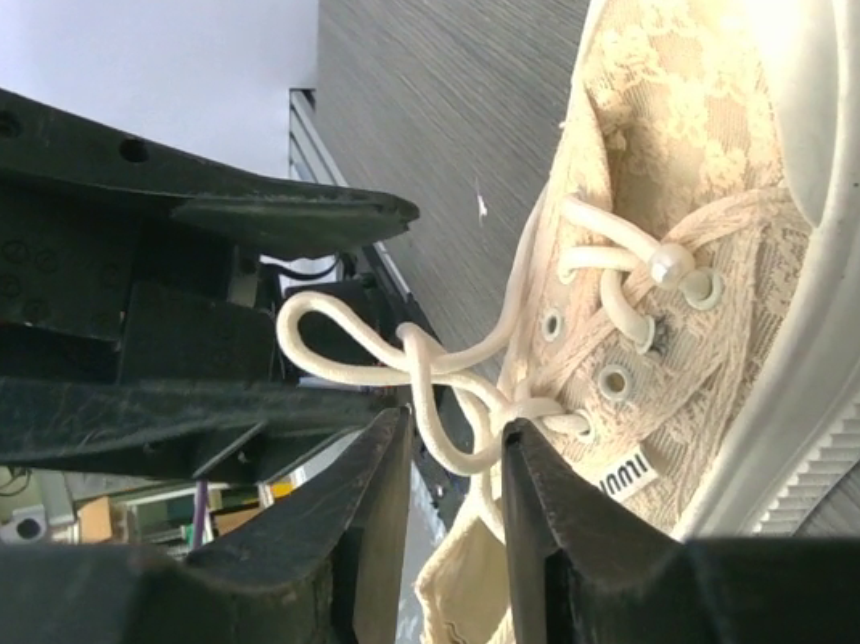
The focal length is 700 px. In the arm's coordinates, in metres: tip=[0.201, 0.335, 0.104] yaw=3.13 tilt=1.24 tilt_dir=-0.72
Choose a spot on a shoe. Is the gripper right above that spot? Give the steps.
Shoe: at (780, 209)
Spot straight below the gripper: (598, 408)
Gap right in the picture ≈ 0.039 m
Gap up in the picture ≈ 0.047 m
Picture right, in the arm's axes = (cos(yaw), sin(yaw)) = (cos(3.13), sin(3.13)) = (-1.000, 0.012)
Picture up, in the arm's axes = (-sin(yaw), cos(yaw)) = (-0.012, -1.000)
Move = gap right × picture right + gap up × picture up = 0.039 × (-1.000, 0.012) + 0.047 × (-0.012, -1.000) = (-0.040, -0.047) m
Goal = tip + move = (0.201, 0.335) + (-0.040, -0.047) = (0.161, 0.288) m
Distance to move = √((-0.040)² + (-0.047)²) = 0.062 m
Lined up (within 0.02 m)? 0.062 ≥ 0.02, so no
